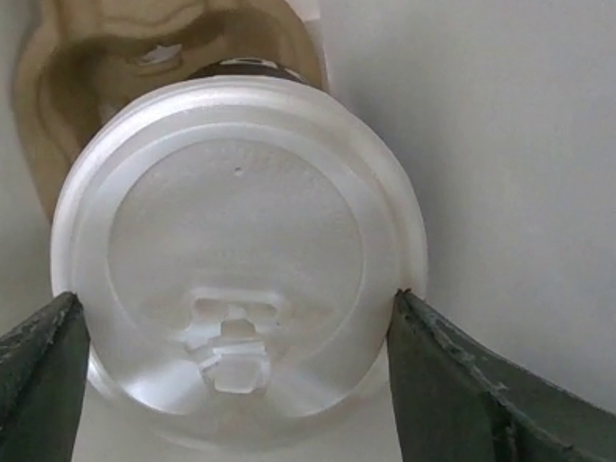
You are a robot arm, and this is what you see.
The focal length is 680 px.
<question>Range to the spot at pixel (185, 246)?
(A) 80 millimeters (B) 147 millimeters</question>
<answer>B</answer>
<question>How far is the spot at pixel (333, 390) located from the spot at pixel (323, 105)?
(A) 65 millimeters (B) 37 millimeters (C) 114 millimeters (D) 21 millimeters</question>
<answer>A</answer>
<question>Give me the range from the camera to the spot at pixel (284, 293).
(A) 152 millimeters (B) 81 millimeters</question>
<answer>A</answer>
<question>Depth reading at the spot at pixel (129, 267)?
(A) 145 millimeters (B) 275 millimeters</question>
<answer>A</answer>
